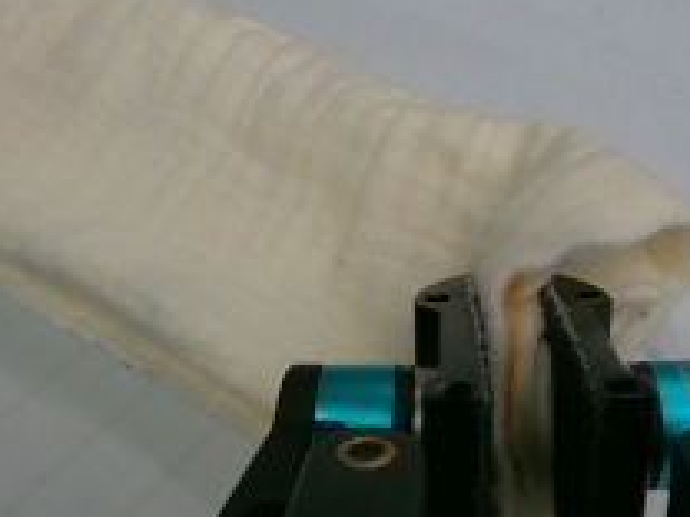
Give me the depth of the cloth at (160, 177). (in cm) Use a full sentence.
The z-distance from the camera to the cloth at (160, 177) is 14.5 centimetres.
distance from camera to the spot at pixel (509, 449) in cm? Use a full sentence.
Judging by eye, the spot at pixel (509, 449) is 8.9 centimetres from the camera.
Check whether the distance from the camera to the spot at pixel (197, 382) exceeds 8.2 centimetres. (Y/N)
Y
Can you tell how far the spot at pixel (147, 505) is from the camera in cm? Use a full sentence.
The distance from the camera to the spot at pixel (147, 505) comes out to 14.8 centimetres.
